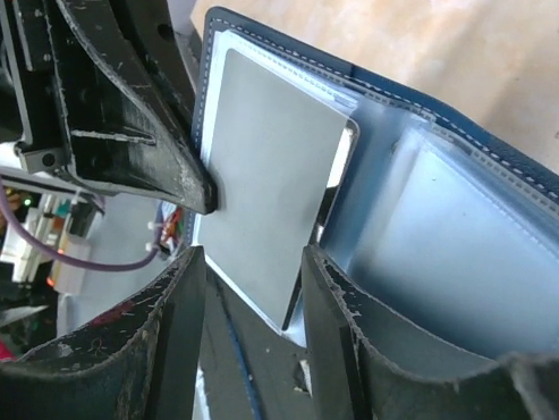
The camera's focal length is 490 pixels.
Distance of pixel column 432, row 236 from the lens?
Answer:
Estimated at 12.2 centimetres.
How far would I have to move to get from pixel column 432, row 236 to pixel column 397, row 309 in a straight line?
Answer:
About 2.4 centimetres, straight-line.
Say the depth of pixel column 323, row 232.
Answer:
Maybe 14.8 centimetres.
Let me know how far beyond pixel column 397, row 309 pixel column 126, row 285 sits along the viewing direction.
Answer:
Approximately 46.9 centimetres.
